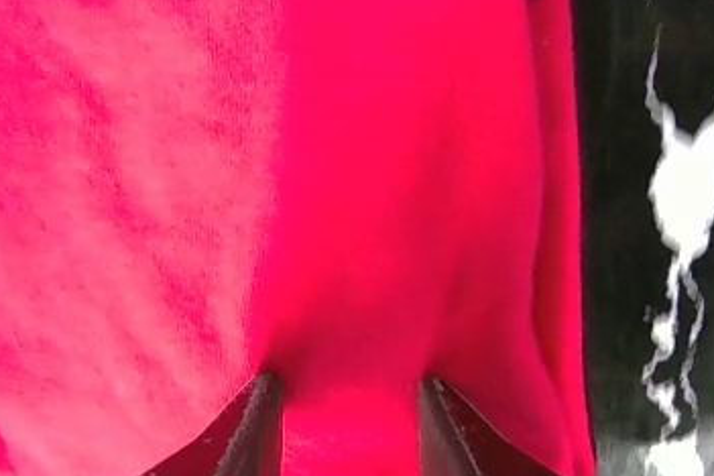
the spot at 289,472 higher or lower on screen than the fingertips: lower
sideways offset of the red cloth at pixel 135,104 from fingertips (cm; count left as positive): 3.9
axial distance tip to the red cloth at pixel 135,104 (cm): 4.0
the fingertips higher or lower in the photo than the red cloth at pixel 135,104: lower
